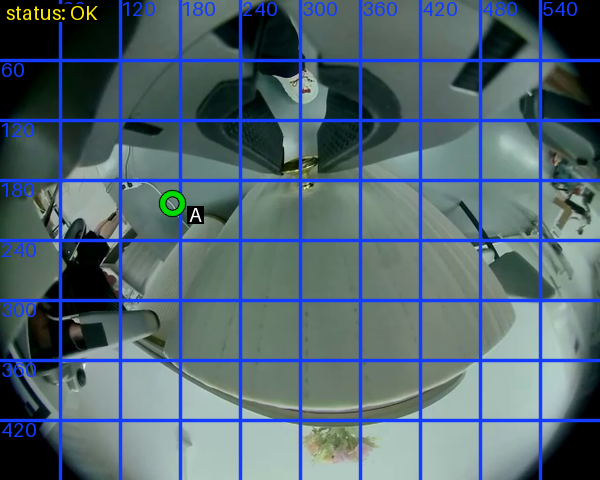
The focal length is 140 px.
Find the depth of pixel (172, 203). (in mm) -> about 749 mm
